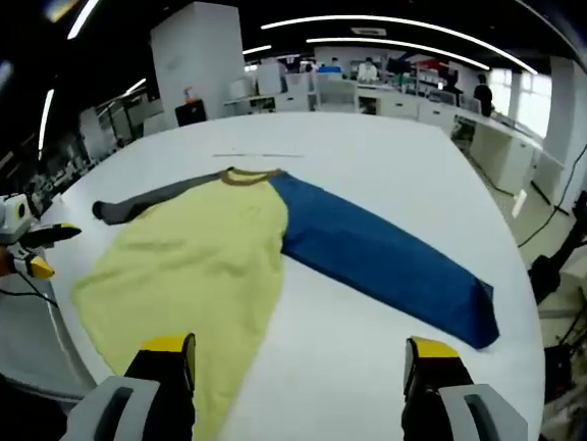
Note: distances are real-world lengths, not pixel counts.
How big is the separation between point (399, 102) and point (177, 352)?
2.440 metres

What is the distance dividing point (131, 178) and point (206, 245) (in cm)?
58.5

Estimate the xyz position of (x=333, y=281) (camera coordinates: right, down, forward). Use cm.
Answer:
(4.4, 6.5, 22.5)

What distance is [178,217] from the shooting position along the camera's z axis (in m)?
0.345

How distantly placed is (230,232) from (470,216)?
39.0 centimetres

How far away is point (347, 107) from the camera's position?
2.018m

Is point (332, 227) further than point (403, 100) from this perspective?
No

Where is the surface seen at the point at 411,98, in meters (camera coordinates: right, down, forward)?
(1.195, -1.284, 1.734)

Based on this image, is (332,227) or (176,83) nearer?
(332,227)

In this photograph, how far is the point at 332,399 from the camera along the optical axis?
0.128 metres

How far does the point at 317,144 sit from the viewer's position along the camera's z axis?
1.817 ft

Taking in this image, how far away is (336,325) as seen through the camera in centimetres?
18.4

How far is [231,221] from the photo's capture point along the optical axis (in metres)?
0.316

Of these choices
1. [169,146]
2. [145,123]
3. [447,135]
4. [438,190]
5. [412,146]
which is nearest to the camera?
[438,190]

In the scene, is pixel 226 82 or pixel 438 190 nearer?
pixel 438 190

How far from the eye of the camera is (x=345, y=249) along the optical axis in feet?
0.832

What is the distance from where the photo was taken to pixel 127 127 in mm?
3545

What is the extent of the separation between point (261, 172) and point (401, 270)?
0.328 m

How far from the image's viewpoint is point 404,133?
0.609m

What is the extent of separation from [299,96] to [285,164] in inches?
80.84

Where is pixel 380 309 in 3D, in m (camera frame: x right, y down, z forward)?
(0.087, 0.088, 0.190)

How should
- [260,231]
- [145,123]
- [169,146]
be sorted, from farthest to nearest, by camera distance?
[145,123], [169,146], [260,231]

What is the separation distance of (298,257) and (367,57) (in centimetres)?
610.5
